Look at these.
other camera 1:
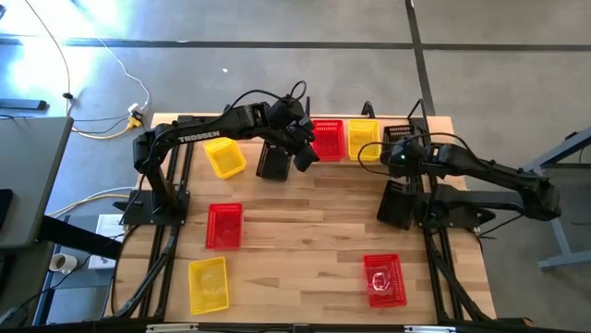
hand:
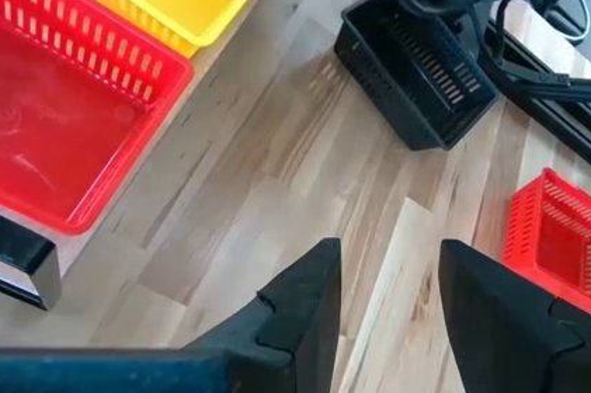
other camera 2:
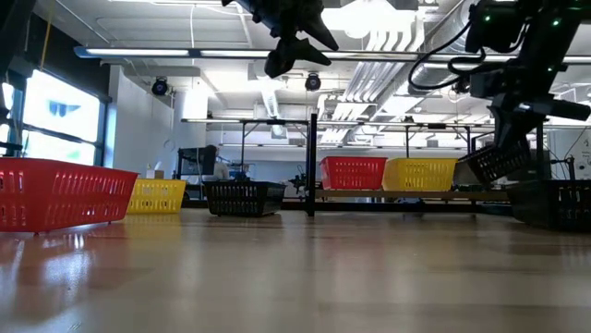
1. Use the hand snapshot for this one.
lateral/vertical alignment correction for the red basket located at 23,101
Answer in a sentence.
The end effector points straight at the red basket located at 23,101 after shifting 22 centimeters left and 1 centimeter up.
